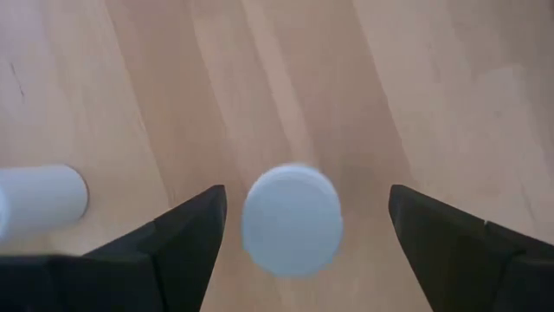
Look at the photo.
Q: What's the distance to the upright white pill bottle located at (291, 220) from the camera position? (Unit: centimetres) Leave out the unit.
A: 9.4
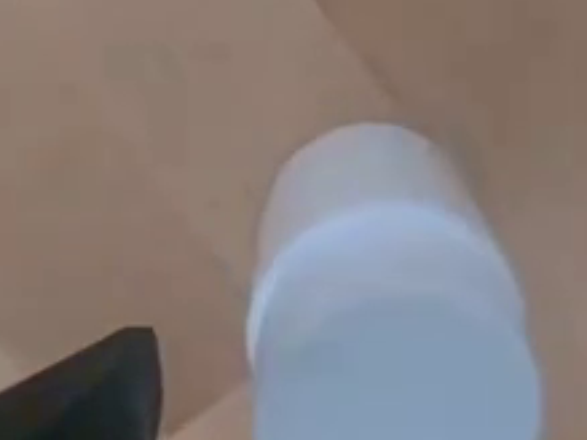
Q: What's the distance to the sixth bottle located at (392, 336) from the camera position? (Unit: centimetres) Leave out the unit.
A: 8.9
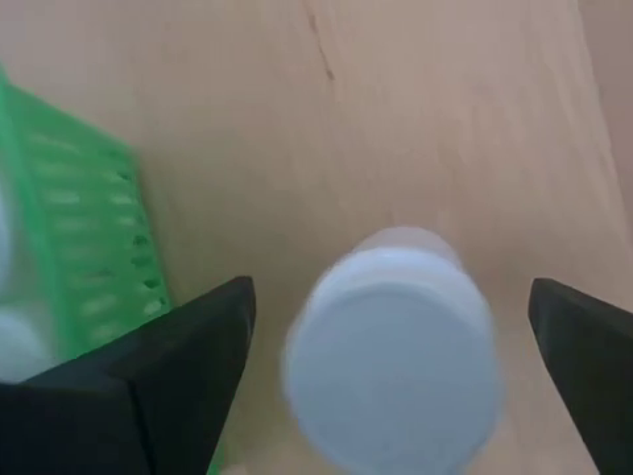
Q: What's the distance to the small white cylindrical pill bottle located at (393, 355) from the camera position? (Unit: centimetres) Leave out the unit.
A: 6.9
